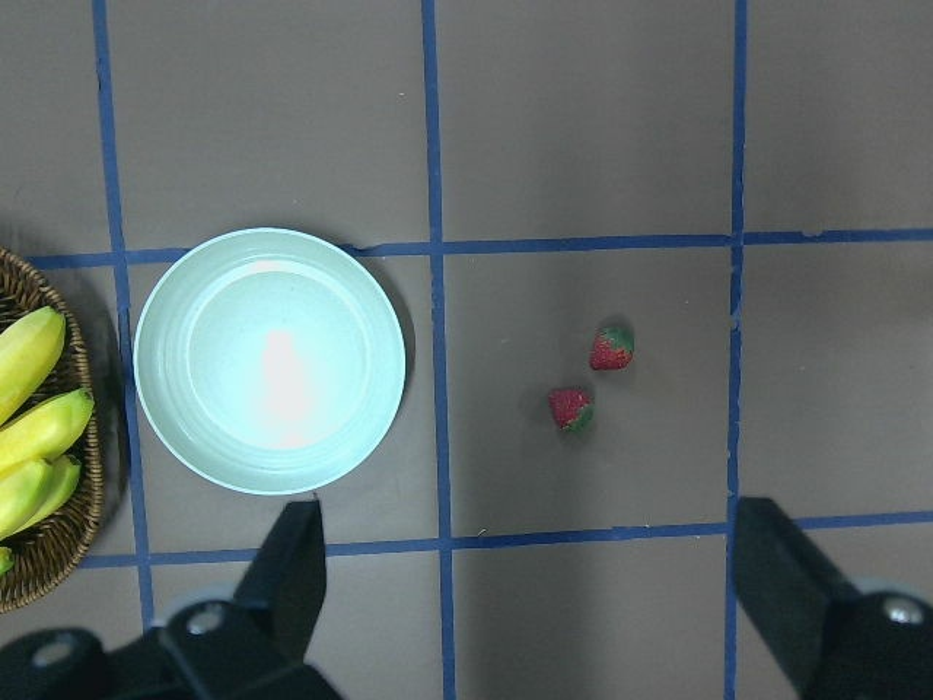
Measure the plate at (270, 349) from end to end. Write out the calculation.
Physical span ≈ 19.4 cm
Endpoints: (134, 360), (404, 360)
Apparent span = 404 - 134 = 270 px
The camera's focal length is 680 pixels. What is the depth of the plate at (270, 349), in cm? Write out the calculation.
Depth = focal length × physical span / apparent span = 680 × 19.4 / 270 = 48.9 cm
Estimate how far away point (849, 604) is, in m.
0.107
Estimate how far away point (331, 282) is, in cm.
51.0
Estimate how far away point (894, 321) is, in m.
0.555
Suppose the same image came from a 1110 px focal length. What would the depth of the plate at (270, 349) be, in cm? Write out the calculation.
Depth = focal length × physical span / apparent span = 1110 × 19.4 / 270 = 79.8 cm
